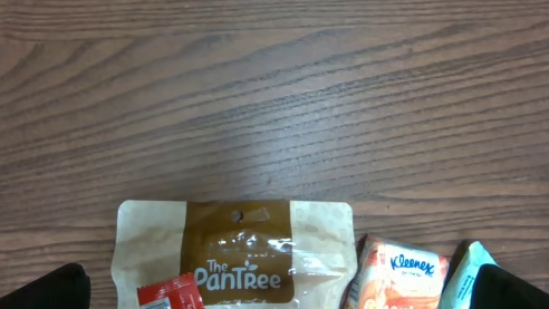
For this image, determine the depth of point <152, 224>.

Roughly 23.8 cm from the viewpoint.

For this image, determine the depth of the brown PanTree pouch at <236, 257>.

Roughly 22.5 cm from the viewpoint.

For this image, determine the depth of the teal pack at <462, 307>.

Roughly 9.2 cm from the viewpoint.

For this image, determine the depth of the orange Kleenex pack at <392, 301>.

Roughly 22.2 cm from the viewpoint.

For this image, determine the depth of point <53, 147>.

Roughly 23.8 cm from the viewpoint.

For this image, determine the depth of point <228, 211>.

Roughly 24.0 cm from the viewpoint.

